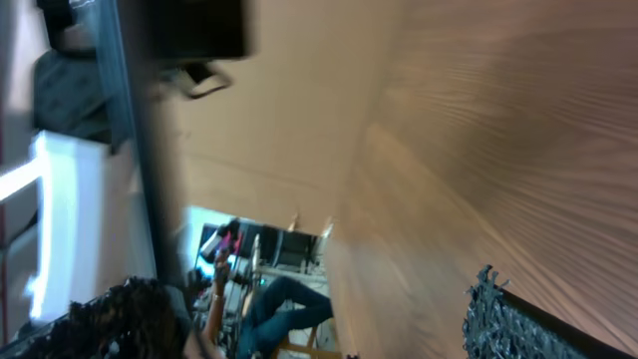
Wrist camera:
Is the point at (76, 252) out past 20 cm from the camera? Yes.
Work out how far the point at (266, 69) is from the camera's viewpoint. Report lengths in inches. 30.1 in or so.
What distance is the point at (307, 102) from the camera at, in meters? It's about 0.801 m away.
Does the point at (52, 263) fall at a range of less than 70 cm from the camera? Yes.
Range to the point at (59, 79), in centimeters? Its depth is about 22.5 cm.
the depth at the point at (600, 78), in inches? Around 10.7 in.
